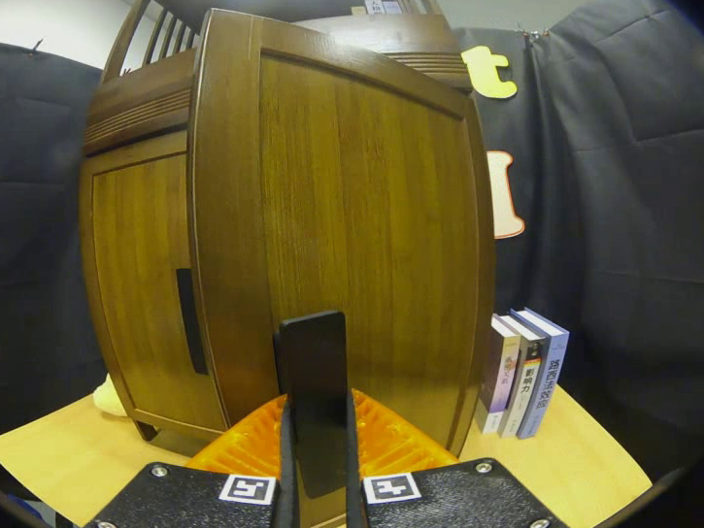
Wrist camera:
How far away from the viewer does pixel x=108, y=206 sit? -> 0.335 m.
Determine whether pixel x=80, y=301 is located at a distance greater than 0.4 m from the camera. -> Yep.
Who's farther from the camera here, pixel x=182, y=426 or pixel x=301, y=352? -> Pixel x=182, y=426 is further.
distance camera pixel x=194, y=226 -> Roughly 0.128 m from the viewpoint.
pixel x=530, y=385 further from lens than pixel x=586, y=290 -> Nope.
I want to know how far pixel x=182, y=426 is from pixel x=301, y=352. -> Around 0.440 m, point to point.
